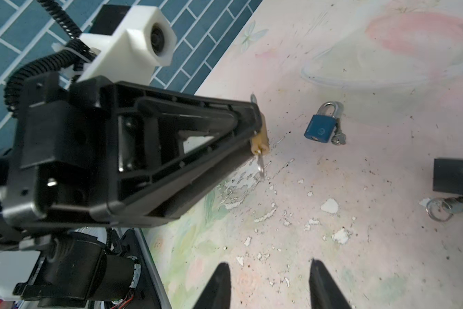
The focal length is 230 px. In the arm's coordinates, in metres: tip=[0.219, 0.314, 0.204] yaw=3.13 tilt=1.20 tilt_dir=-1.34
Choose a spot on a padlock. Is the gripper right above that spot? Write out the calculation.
Padlock: at (320, 127)
Spot straight below the gripper: (369, 306)
Gap right in the image ≈ -0.007 m
Gap up in the image ≈ 0.201 m
Image right, in the arm's axes = (cos(yaw), sin(yaw)) = (cos(3.13), sin(3.13)) = (-1.000, 0.012)
Image up, in the arm's axes = (-sin(yaw), cos(yaw)) = (-0.012, -1.000)
Move = gap right × image right + gap up × image up = -0.007 × (-1.000, 0.012) + 0.201 × (-0.012, -1.000) = (0.005, -0.201) m
Goal = tip + move = (0.219, 0.314) + (0.005, -0.201) = (0.224, 0.113) m
Length of the move = √(0.005² + (-0.201)²) = 0.201 m
Lined up (within 0.02 m)? 0.201 ≥ 0.02, so no
